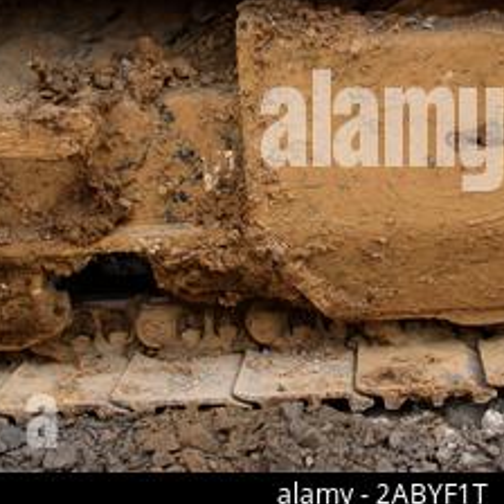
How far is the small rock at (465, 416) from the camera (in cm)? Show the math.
Edge pixels: (445, 414), (482, 417)
Real size ≈ 8.8 cm
Size in the image = √((482 - 445)² + (417 - 414)²) = 37 px
Focal length ≈ 1160 px
Depth = focal length × real size / size in the image = 1160 × 8.8 / 37 = 275.9 cm
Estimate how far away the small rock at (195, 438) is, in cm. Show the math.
Edge pixels: (177, 433), (216, 439)
Real size ≈ 8.6 cm
Size in the image = √((216 - 177)² + (439 - 433)²) = 39 px
Depth = focal length × real size / size in the image = 1160 × 8.6 / 39 = 255.8 cm
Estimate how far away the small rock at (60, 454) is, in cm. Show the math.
Edge pixels: (42, 456), (78, 456)
Real size ≈ 8.0 cm
Size in the image = 78 - 42 = 36 px
Depth = focal length × real size / size in the image = 1160 × 8.0 / 36 = 257.8 cm
